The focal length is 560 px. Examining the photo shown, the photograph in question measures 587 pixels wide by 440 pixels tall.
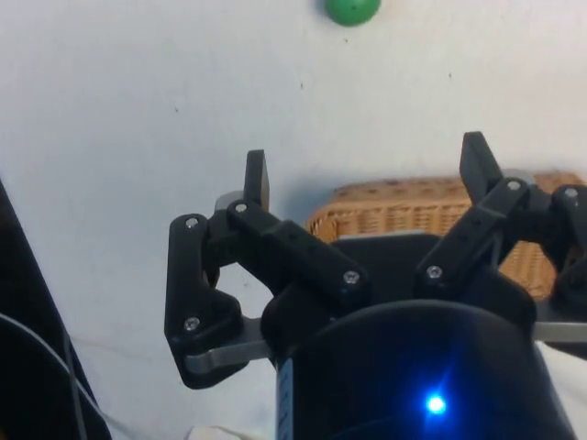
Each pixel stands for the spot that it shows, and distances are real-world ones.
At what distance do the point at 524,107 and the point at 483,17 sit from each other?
0.09 metres

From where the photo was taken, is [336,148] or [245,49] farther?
[336,148]

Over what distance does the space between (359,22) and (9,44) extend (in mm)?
290

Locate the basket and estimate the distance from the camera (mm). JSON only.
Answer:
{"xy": [404, 204], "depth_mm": 480}

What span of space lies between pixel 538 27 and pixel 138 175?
0.38 m

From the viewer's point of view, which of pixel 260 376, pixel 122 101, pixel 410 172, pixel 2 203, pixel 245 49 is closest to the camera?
pixel 245 49

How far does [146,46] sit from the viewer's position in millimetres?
465

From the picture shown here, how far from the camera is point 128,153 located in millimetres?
532

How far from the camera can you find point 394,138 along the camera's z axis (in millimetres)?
514

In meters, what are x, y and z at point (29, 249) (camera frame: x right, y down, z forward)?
(-0.290, 0.022, 0.614)

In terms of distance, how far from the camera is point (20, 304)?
681 millimetres

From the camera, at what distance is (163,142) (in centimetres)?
52.3

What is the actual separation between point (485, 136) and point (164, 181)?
307 mm

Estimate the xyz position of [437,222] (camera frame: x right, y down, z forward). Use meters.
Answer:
(0.143, -0.007, 0.558)

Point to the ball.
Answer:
[350, 8]

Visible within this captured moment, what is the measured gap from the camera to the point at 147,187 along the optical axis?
556mm

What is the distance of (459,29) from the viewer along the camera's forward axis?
44.9cm

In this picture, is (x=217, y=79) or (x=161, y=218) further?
(x=161, y=218)

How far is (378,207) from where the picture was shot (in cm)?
48.2
